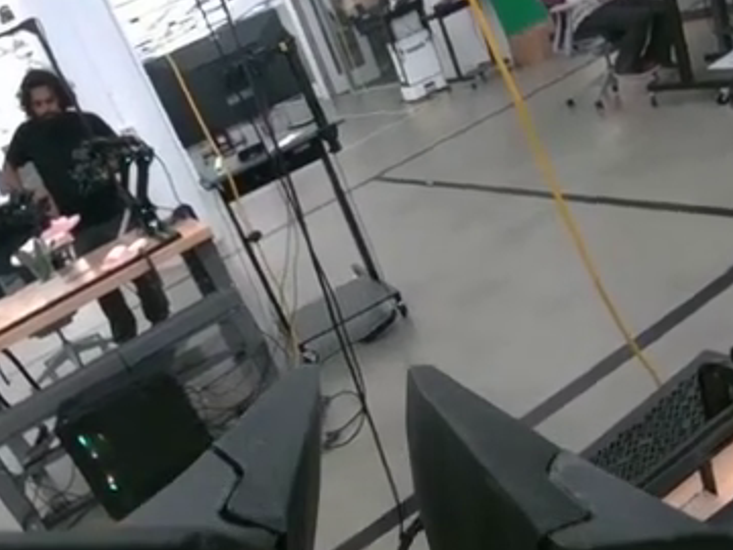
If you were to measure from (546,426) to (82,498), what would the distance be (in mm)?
1890

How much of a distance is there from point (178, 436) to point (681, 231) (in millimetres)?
2348

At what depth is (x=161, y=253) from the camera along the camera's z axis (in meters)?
2.559

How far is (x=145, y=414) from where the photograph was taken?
2.453m

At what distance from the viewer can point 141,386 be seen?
2426 millimetres

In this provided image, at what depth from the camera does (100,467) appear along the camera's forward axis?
2.427 metres

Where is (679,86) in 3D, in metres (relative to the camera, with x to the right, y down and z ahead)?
(2.056, -1.246, 4.557)

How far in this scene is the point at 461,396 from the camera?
3.72 inches

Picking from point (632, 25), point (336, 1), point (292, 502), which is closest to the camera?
point (292, 502)

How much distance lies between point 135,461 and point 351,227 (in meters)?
1.487

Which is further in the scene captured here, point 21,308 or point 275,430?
point 21,308

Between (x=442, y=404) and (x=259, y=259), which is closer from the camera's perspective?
(x=442, y=404)

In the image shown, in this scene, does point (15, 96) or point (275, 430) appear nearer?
point (275, 430)

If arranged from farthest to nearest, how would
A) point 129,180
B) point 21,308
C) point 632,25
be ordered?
1. point 632,25
2. point 129,180
3. point 21,308

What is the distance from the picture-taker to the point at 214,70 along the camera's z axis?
2.596 metres

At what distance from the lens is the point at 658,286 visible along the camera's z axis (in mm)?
2711

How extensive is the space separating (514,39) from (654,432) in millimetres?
5349

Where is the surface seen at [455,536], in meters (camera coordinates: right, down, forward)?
(0.011, 0.033, 0.083)

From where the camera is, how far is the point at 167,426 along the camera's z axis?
2494mm

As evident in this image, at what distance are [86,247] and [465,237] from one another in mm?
2060

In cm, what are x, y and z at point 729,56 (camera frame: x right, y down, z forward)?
(225.4, -136.5, 431.6)

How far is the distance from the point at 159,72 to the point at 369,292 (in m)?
1.449

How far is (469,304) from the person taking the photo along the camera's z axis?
123.13 inches
